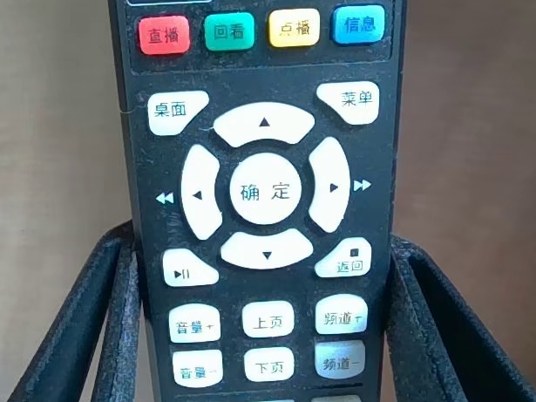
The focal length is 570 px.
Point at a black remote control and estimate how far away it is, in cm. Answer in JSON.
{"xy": [261, 160], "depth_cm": 9.7}
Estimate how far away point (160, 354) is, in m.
0.110
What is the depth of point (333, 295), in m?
0.106
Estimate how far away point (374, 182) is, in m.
0.099
